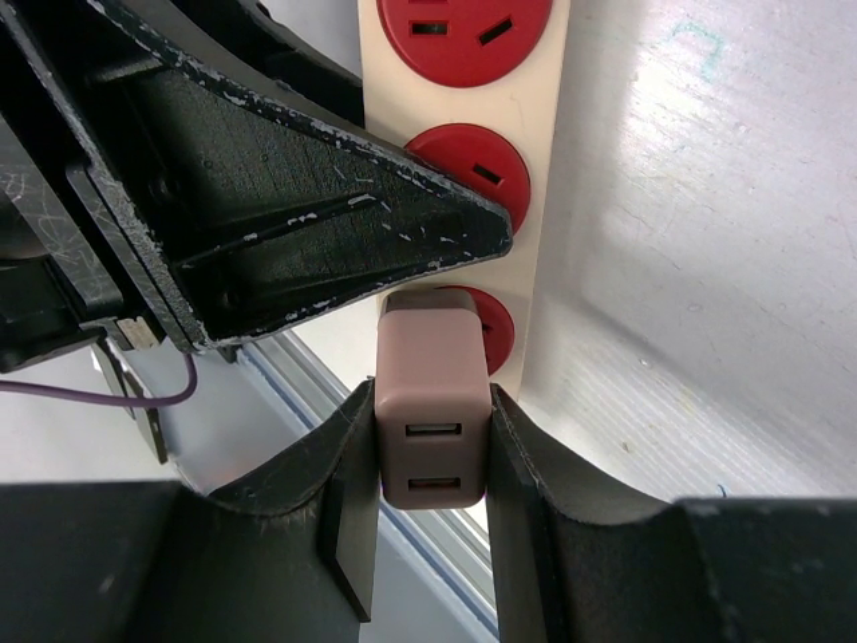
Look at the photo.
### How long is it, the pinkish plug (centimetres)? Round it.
Roughly 6 cm at its longest.

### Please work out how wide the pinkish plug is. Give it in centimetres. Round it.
Around 3 cm across.

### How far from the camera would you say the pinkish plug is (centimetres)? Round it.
The depth is 12 cm.

